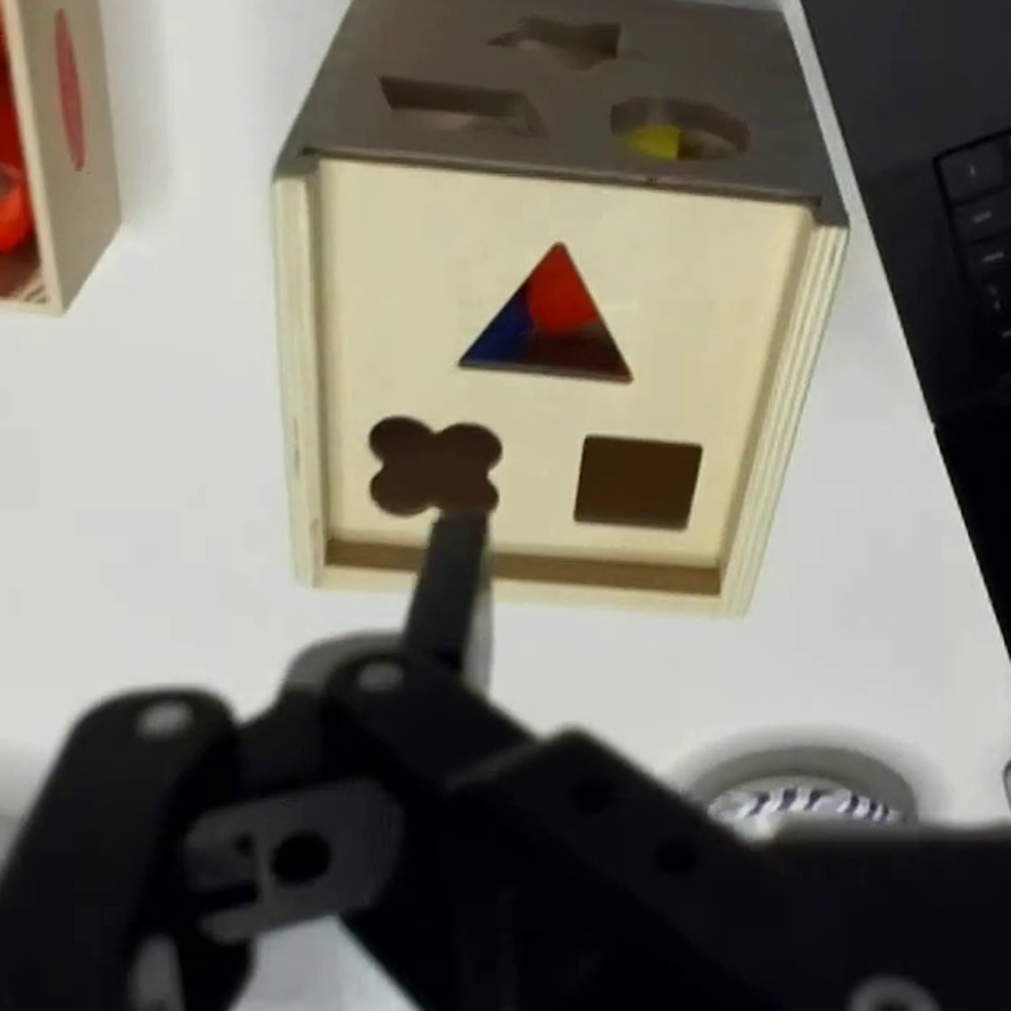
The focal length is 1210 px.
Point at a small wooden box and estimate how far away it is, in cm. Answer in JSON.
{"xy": [550, 139], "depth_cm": 29.1}
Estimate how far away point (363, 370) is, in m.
0.314
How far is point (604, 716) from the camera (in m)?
0.602
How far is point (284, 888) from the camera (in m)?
0.114
